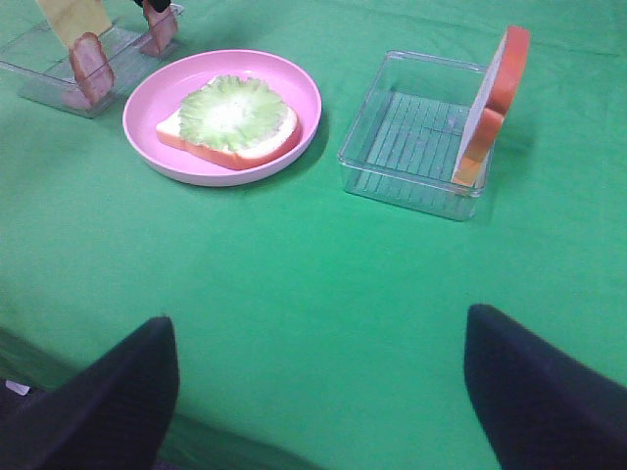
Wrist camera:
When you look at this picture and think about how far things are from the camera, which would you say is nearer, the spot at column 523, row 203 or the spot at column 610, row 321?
spot at column 610, row 321
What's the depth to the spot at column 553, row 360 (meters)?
0.09
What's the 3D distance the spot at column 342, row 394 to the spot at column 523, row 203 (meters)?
0.25
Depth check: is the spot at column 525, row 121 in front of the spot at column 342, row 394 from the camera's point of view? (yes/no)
no
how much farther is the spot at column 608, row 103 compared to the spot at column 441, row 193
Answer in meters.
0.13
